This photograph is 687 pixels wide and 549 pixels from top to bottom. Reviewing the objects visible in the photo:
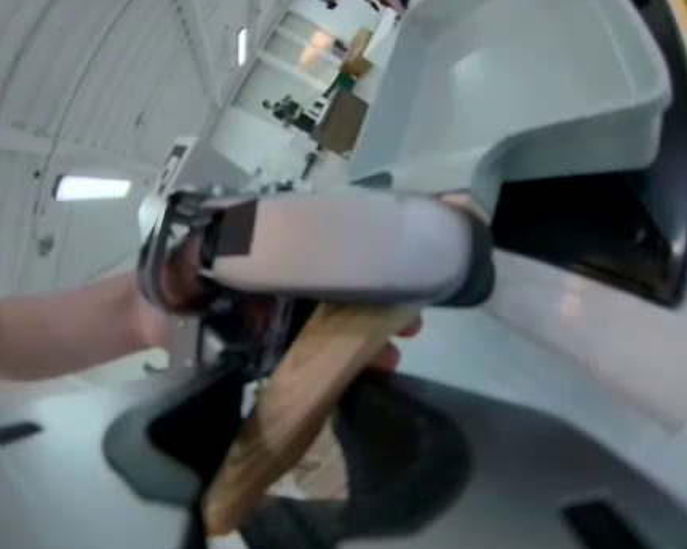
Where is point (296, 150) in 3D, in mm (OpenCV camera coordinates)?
(-1020, -2910, 5104)

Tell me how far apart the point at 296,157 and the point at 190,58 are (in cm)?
319.0

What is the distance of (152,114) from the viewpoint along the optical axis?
205.8 cm

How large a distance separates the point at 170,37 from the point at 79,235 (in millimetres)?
2607

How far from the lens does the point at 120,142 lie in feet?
5.63

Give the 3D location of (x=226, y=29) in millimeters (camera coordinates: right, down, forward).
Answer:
(-1667, -3975, 2387)

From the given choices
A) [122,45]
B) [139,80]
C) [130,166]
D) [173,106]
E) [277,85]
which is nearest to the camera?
[122,45]

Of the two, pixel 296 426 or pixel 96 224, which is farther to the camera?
pixel 96 224

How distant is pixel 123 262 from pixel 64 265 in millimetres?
1881

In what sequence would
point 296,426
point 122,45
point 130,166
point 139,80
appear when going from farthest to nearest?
point 130,166, point 139,80, point 122,45, point 296,426

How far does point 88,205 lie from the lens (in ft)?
5.43

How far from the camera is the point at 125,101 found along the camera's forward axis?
1.43 m

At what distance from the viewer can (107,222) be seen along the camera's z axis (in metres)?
2.23

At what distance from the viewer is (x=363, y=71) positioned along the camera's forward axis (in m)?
4.38

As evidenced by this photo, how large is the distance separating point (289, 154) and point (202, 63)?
2.86 meters

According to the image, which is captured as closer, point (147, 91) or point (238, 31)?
point (147, 91)

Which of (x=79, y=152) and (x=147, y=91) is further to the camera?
(x=147, y=91)

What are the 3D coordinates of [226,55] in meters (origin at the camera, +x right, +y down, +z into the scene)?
(-1.959, -4.071, 2.986)

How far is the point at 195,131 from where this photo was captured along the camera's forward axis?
152.13 inches

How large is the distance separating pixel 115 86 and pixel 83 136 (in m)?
0.59

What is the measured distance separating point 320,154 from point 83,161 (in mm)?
4747

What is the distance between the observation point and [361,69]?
4342 mm

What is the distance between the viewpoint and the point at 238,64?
3531mm
